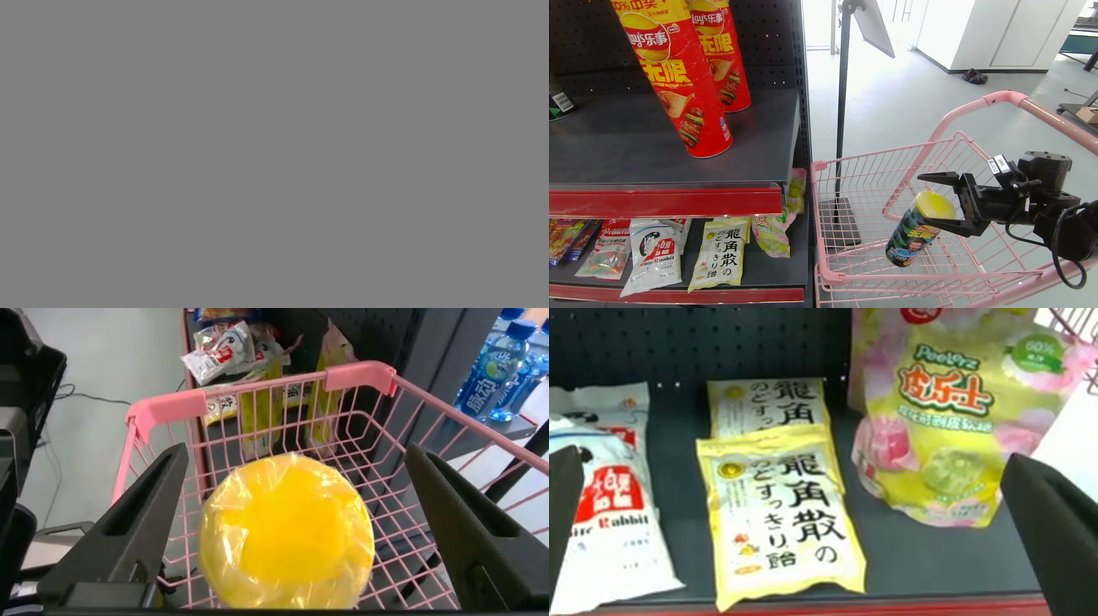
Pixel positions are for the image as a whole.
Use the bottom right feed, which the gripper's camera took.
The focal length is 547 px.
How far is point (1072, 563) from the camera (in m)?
0.102
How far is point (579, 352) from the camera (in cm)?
56.6
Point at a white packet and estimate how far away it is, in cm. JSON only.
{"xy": [599, 492], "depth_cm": 43.9}
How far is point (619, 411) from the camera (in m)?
0.556
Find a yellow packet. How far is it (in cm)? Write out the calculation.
Location: (782, 509)
Opposite edges: (711, 524), (842, 506)
Size in the image = √((842 - 711)² + (524 - 506)²) = 132 px
Real size ≈ 11.4 cm
Depth = focal length · real size / size in the image = 547 · 11.4 / 132 = 47.2 cm
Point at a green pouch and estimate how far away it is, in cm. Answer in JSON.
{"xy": [954, 383], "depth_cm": 41.3}
